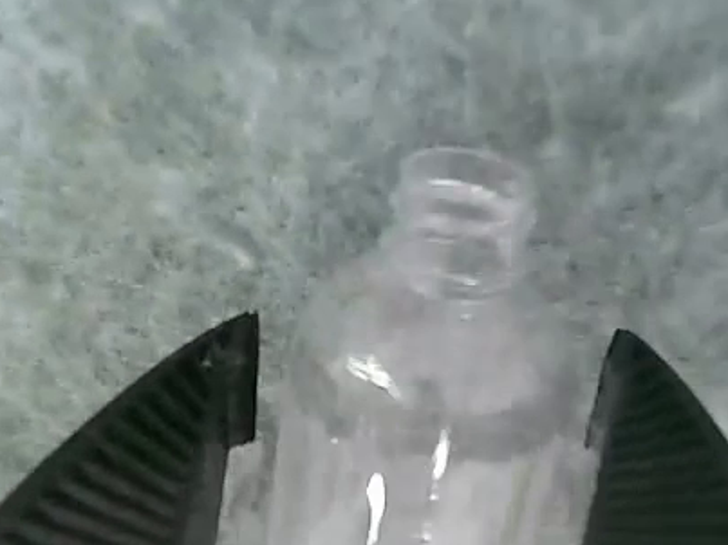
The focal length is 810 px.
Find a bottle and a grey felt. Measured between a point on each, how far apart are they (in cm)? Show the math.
Bottle: at (429, 428), depth: about 13.9 cm
Grey felt: at (111, 42), depth: about 12.2 cm
Gap in the image plane: about 7.9 cm
Depth gap = 13.9 - 12.2 = 1.7 cm
Total distance = sqrt(gap in the image plane^2 + depth gap^2) = sqrt(7.9^2 + 1.7^2) = 8.1 cm
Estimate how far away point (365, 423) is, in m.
0.139
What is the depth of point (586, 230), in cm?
13.5
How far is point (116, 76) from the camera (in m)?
0.124
